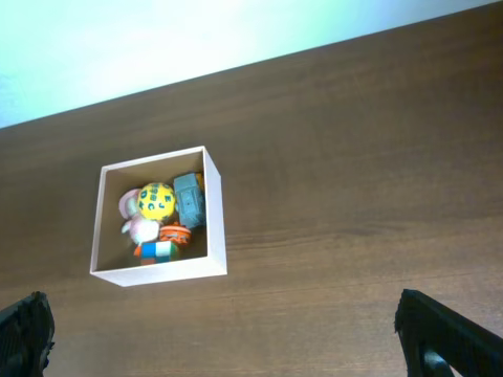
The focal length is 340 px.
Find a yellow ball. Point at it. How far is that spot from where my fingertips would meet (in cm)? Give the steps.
Where the fingertips would meet: at (215, 312), depth ≈ 9.5 cm
Yellow ball: at (157, 195), depth ≈ 55.1 cm
Ahead = object depth - fingertip depth = 55.1 - 9.5 = 45.6 cm
Right of the fingertips ≈ -9.4 cm
Down from the fingertips ≈ -2.2 cm
Distance = √(ahead² + right² + down²) = √(45.6² + (-9.4)² + (-2.2)²) = 46.6 cm
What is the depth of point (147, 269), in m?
0.490
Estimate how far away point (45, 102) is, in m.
0.820
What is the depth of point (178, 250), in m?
0.560
